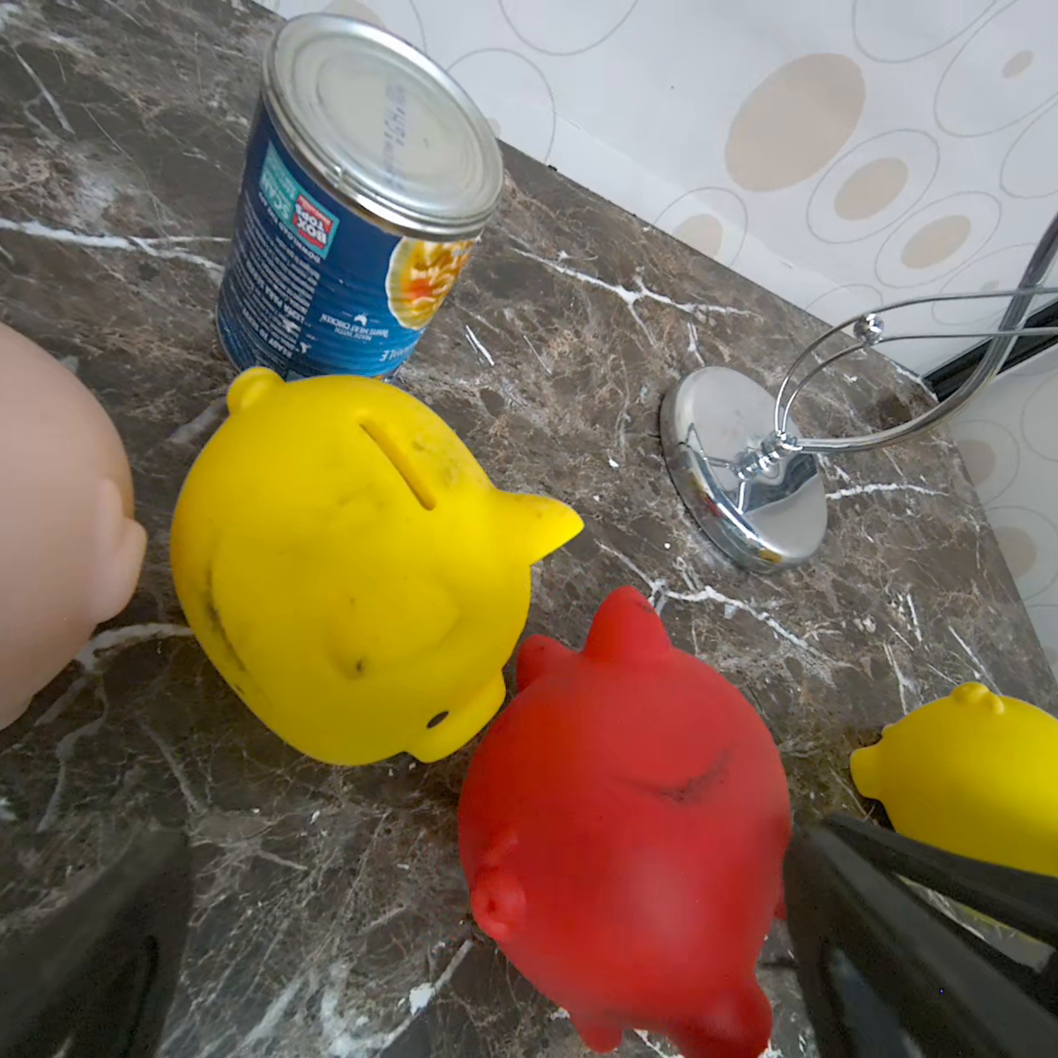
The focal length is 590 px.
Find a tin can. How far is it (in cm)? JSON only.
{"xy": [369, 196], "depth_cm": 18.0}
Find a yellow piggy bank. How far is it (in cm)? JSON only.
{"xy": [358, 553], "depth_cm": 14.6}
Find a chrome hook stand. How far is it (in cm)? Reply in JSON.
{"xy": [740, 460], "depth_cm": 39.4}
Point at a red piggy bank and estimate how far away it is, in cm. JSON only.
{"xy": [622, 795], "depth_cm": 16.7}
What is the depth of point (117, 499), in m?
0.14
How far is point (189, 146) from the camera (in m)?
0.29
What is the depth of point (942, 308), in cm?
66.8
